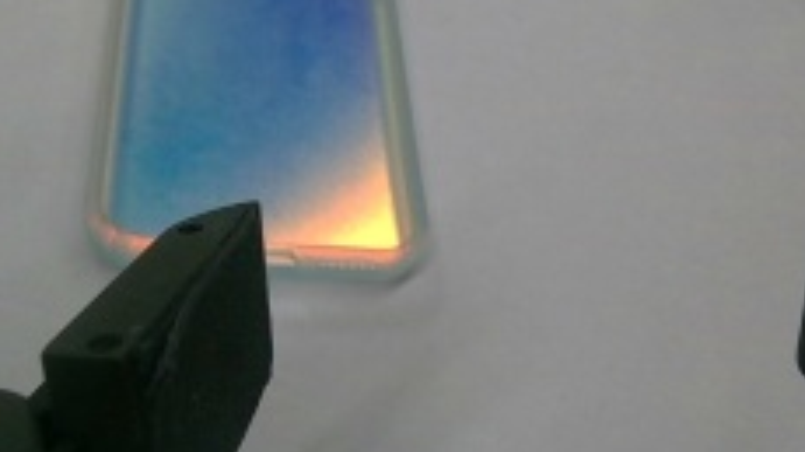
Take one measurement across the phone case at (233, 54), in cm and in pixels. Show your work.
True span ≈ 7.4 cm
Opposite edges: (114, 42), (400, 71)
Span in pixels = √((400 − 114)² + (71 − 42)²) = 287 px
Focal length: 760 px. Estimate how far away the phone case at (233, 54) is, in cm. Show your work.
Distance from the camera = focal length × true span / span in pixels = 760 × 7.4 / 287 = 19.6 cm
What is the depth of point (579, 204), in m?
0.207
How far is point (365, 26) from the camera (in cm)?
21.9
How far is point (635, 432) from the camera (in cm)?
17.4
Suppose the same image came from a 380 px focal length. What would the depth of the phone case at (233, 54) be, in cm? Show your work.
Distance from the camera = focal length × true span / span in pixels = 380 × 7.4 / 287 = 9.8 cm
